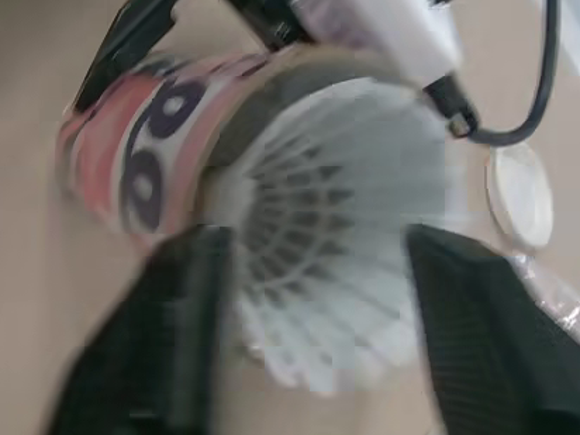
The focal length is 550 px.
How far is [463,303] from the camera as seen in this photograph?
7.5 cm

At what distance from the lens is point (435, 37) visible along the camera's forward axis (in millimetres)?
135

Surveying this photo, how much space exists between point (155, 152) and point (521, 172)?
46.2 cm

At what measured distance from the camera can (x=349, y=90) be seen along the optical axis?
11.5cm

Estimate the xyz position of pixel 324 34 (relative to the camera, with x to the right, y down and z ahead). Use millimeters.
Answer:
(9, -49, 145)

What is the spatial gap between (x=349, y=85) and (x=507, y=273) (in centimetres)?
5.5

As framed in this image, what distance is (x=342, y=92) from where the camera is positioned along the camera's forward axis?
11.5cm

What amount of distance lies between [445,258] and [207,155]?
0.051 m

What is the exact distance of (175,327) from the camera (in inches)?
2.65

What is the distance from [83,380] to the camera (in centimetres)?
6.2

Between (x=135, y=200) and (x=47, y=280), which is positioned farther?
(x=47, y=280)

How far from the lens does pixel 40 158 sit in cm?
21.0

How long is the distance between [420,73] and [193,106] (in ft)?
0.197

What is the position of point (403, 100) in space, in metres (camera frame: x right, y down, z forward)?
(0.025, -0.026, 0.121)

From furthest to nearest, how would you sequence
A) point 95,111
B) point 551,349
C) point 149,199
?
point 95,111, point 149,199, point 551,349

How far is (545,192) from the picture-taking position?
53.5 cm

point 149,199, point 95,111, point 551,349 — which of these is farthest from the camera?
point 95,111

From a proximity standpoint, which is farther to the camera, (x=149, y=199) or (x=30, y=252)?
(x=30, y=252)

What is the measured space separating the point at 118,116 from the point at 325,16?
0.209 feet

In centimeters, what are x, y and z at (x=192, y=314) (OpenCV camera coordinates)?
(-1.2, 1.2, 7.0)

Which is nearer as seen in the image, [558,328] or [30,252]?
[558,328]

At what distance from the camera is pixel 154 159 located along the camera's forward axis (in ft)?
0.411

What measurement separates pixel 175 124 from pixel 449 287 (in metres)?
0.071
